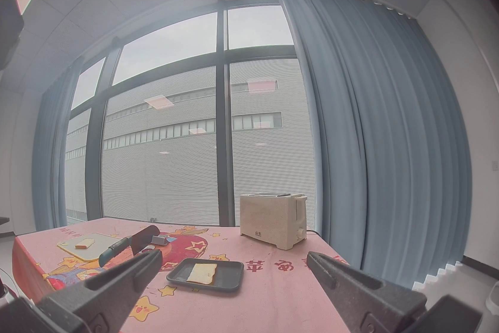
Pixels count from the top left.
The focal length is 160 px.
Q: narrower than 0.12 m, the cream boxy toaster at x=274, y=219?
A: no
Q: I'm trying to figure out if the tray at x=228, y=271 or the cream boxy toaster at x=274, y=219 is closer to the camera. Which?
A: Going with the tray.
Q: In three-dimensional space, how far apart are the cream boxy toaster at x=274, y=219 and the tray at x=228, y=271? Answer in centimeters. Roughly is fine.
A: roughly 21 cm
